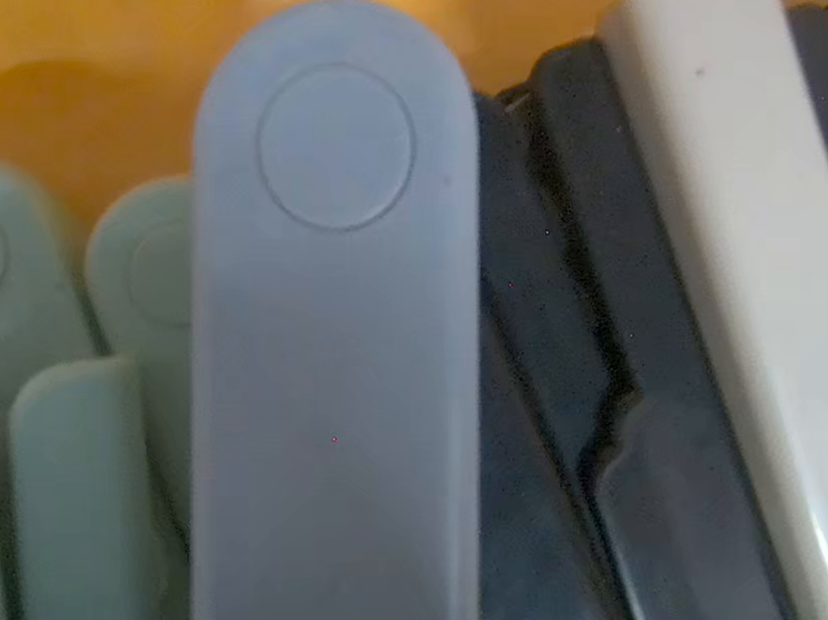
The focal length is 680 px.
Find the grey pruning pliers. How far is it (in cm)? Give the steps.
Pixel: (332, 371)
Edge pixels: (192, 448), (479, 448)
Size in pixels = 479 - 192 = 287 px
Real size ≈ 3.0 cm
Distance = focal length * real size / size in pixels = 680 * 3.0 / 287 = 7.1 cm
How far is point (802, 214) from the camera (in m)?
0.115
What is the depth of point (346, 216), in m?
0.069
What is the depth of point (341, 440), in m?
0.069
